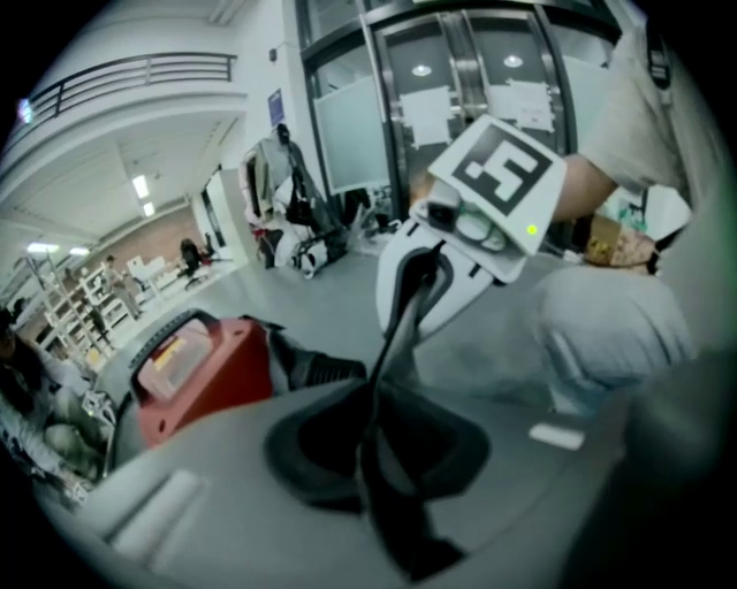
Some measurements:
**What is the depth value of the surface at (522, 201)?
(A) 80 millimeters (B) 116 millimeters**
(A) 80 millimeters

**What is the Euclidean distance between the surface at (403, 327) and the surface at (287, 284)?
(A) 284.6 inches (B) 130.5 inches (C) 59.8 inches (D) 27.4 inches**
(C) 59.8 inches

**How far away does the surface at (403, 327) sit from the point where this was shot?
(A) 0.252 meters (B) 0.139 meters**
(B) 0.139 meters

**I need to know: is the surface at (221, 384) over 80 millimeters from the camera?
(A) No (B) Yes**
(B) Yes

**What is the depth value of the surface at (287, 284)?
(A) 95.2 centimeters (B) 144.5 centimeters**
(B) 144.5 centimeters

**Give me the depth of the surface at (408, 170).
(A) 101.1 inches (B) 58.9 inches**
(B) 58.9 inches

